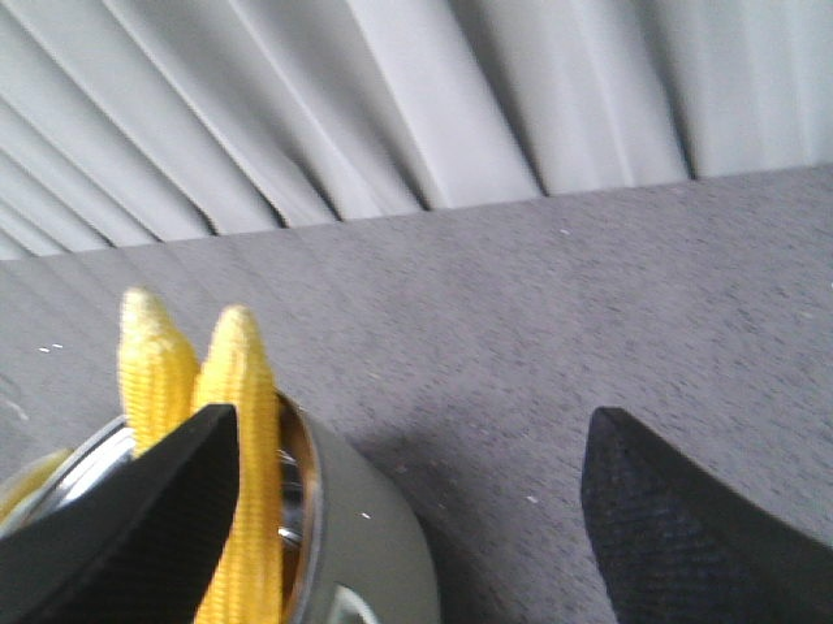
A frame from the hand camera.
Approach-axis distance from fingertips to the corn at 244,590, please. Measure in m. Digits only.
0.141
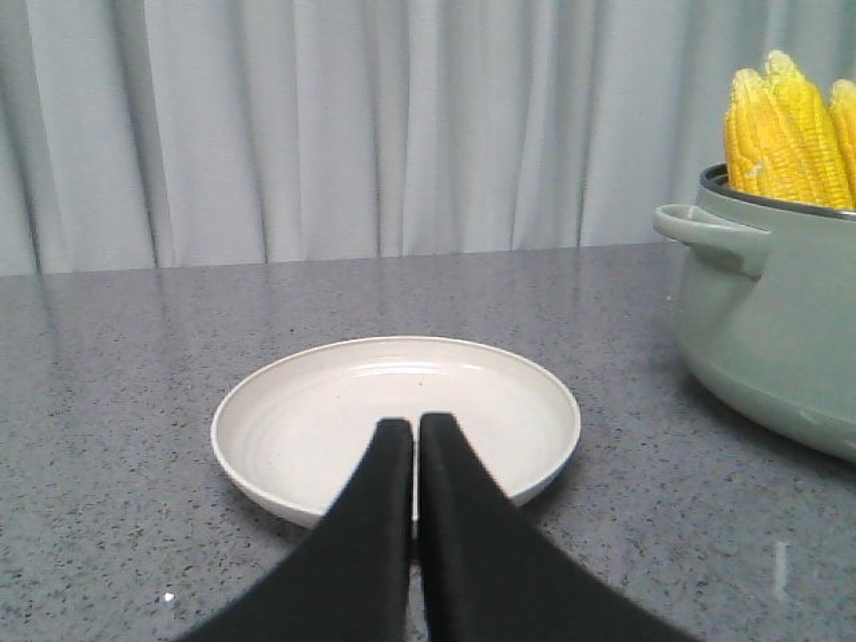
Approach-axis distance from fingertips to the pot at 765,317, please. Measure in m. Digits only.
0.213
